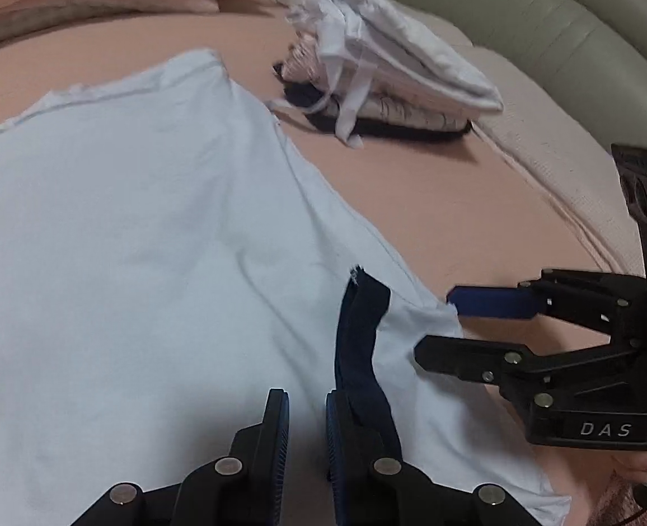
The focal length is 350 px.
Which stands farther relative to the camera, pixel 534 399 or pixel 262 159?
pixel 262 159

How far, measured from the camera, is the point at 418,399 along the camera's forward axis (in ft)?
0.48

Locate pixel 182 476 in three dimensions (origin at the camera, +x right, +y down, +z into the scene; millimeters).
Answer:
(-49, 73, 95)

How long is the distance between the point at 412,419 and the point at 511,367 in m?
0.05

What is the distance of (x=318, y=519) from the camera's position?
10.2cm

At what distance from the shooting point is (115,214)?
15.5 cm

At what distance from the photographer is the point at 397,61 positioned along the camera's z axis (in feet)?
0.76

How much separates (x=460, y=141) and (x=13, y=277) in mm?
438

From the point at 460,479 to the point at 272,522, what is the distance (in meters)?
0.11

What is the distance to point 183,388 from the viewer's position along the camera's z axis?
115 mm

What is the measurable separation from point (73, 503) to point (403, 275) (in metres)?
0.19

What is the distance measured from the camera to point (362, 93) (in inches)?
9.88

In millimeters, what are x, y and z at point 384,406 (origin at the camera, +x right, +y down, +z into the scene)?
(26, 60, 134)

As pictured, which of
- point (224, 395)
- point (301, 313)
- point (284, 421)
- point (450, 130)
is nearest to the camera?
point (284, 421)

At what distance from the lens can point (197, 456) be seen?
0.10m

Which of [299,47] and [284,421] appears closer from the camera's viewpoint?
[284,421]

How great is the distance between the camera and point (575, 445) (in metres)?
0.08
